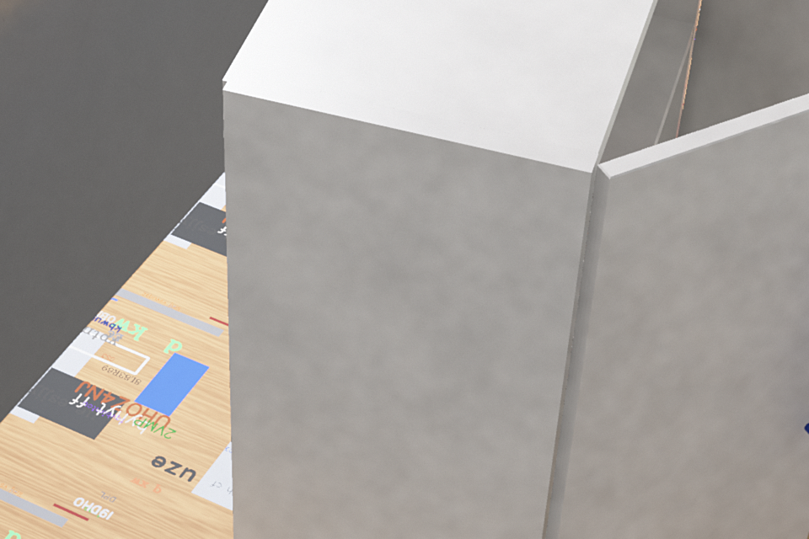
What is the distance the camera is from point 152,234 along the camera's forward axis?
234.0 centimetres

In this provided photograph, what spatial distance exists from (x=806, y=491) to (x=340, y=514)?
35.1 centimetres

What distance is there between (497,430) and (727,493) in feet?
0.722

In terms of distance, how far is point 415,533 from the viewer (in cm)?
148.9

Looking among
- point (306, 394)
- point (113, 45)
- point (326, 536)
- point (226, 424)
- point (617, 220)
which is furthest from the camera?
point (113, 45)

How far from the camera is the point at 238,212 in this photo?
4.353 ft

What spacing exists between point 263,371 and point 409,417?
0.102 meters

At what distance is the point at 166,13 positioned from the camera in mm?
2181

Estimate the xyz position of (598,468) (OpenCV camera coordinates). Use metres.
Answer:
(0.129, 0.132, 1.415)

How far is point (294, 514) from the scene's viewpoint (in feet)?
4.968

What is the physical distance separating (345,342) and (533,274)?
15.3 centimetres

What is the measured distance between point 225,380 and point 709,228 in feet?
1.920

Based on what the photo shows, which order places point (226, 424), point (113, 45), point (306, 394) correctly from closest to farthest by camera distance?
point (306, 394)
point (226, 424)
point (113, 45)

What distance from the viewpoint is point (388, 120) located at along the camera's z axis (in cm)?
124.7

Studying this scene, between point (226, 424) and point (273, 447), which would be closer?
point (273, 447)

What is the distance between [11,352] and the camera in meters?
2.134

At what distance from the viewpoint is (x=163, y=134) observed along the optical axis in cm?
227.4

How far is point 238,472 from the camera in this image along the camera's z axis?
150.1cm

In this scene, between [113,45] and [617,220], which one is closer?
[617,220]

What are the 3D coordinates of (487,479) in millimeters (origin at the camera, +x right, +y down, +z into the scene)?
(56, 141, 1428)

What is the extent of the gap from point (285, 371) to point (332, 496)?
0.395ft

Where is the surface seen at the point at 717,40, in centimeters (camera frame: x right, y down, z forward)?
(25.1, -18.4, 170.9)

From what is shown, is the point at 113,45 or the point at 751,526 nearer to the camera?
the point at 751,526
